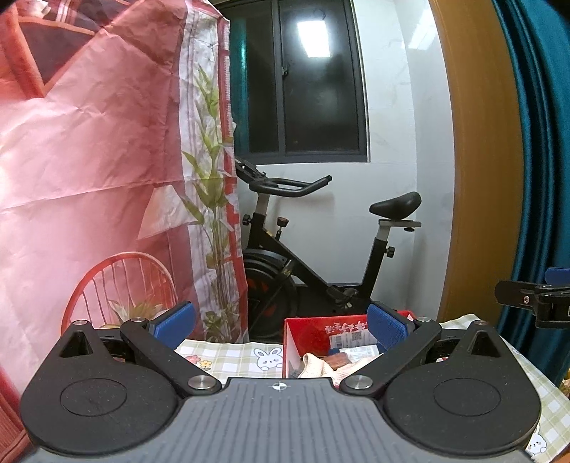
Give the pixel coordinates of the exercise bike. Format: JSON -> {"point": [307, 277]}
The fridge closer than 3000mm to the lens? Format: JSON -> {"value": null}
Could you figure out which of the spot at (288,65) and the cream knitted cloth is farther away? Format: JSON -> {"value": "spot at (288,65)"}
Is there a red cardboard box in view? Format: JSON -> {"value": true}
